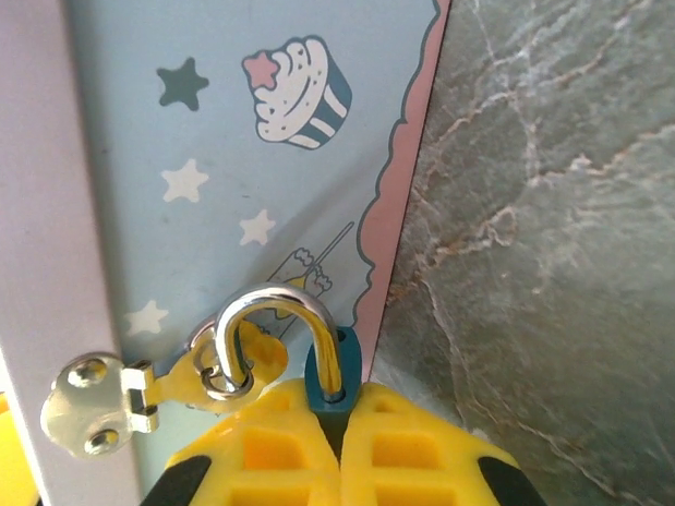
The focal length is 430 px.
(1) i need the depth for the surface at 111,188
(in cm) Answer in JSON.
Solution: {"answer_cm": 6}
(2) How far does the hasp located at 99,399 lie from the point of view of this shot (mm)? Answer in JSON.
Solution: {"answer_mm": 71}
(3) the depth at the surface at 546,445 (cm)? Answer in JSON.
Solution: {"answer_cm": 7}
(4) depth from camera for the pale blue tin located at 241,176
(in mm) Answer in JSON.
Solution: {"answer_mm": 65}
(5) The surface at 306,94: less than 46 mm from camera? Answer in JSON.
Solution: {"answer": false}
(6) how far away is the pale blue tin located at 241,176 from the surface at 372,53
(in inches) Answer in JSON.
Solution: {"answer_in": 1}
